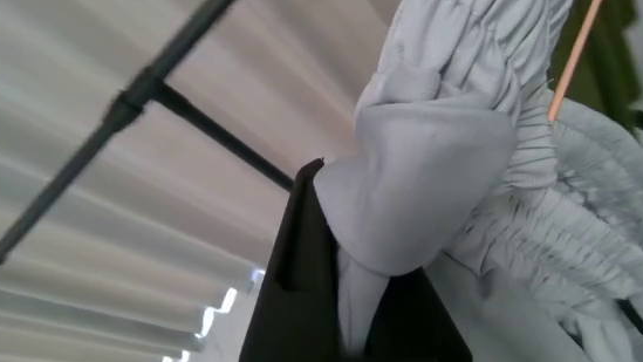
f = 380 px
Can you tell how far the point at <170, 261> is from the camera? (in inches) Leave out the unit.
56.4
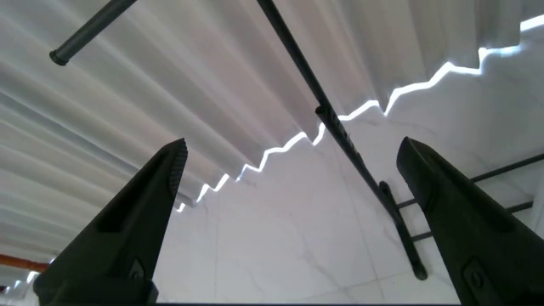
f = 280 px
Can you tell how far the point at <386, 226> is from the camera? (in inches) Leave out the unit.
42.1
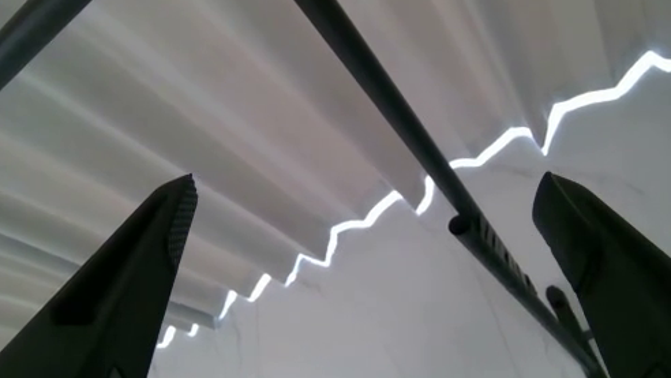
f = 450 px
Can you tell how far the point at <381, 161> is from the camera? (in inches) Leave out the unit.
49.0
